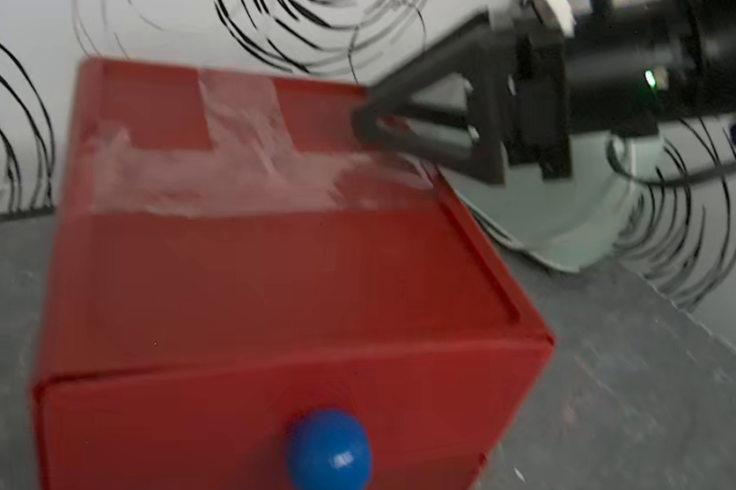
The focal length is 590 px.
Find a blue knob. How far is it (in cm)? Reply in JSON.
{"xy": [327, 441], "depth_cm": 20.2}
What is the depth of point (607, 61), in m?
0.26
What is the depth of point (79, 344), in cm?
18.1
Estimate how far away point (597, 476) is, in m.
0.46
